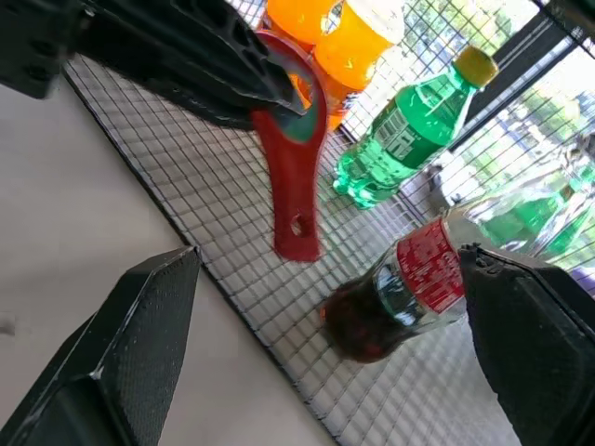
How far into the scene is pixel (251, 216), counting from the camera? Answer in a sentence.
In this image, the depth of pixel (251, 216) is roughly 27.2 centimetres.
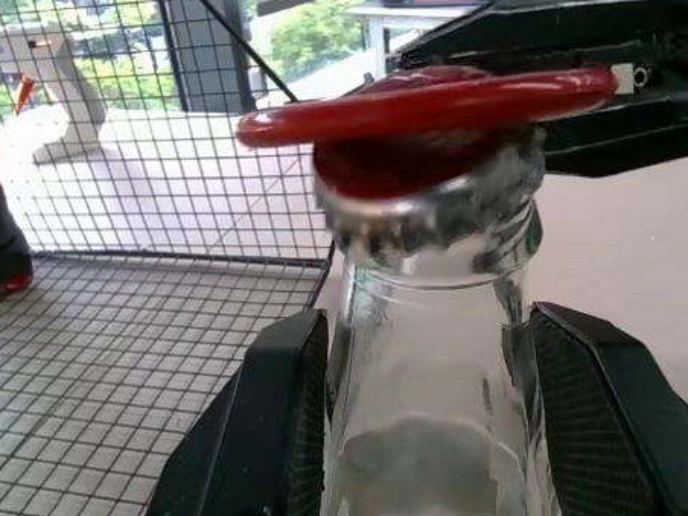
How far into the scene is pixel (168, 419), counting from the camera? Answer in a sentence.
In this image, the depth of pixel (168, 419) is roughly 27.2 centimetres.
